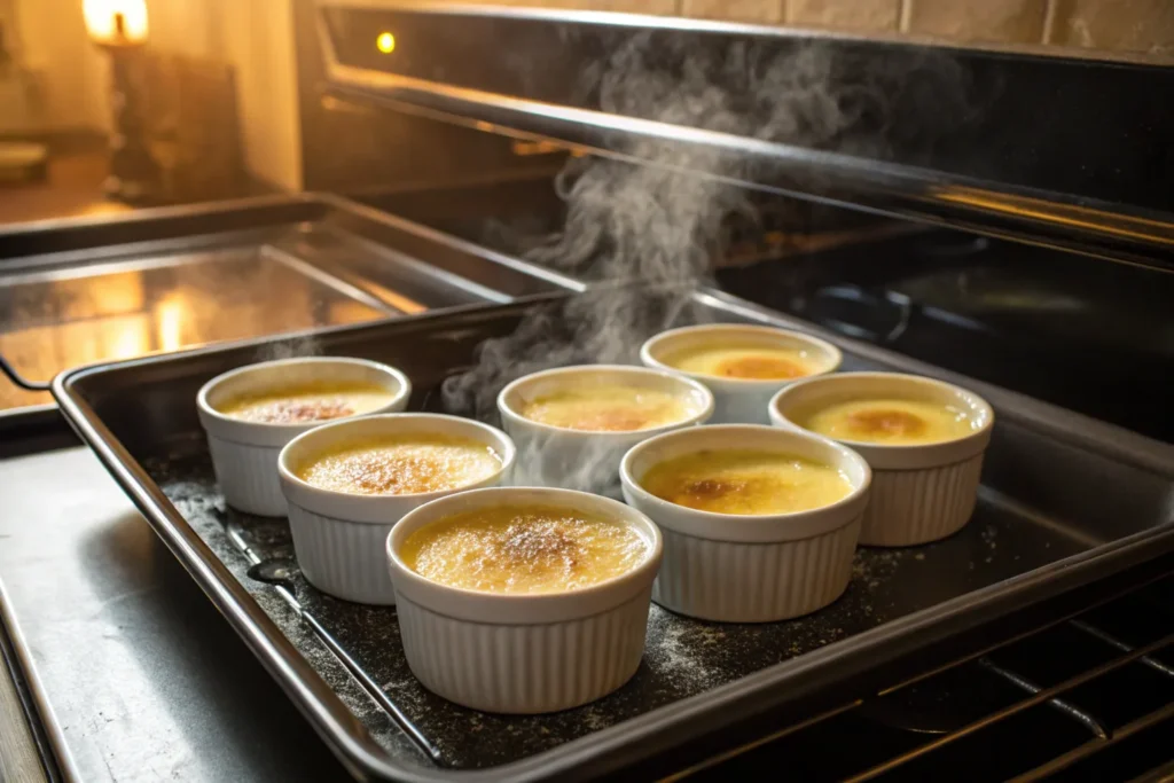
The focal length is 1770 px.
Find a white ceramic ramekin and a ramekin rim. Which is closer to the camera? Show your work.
White ceramic ramekin: pixel (523, 626), depth ~ 56.8 cm
Ramekin rim: pixel (295, 360), depth ~ 77.8 cm
Compare the depths: 56.8 < 77.8
Closer: white ceramic ramekin
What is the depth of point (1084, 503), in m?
0.673
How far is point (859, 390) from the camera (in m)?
0.761
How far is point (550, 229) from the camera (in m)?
1.016
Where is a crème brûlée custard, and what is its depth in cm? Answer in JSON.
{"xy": [524, 549], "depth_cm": 61.4}
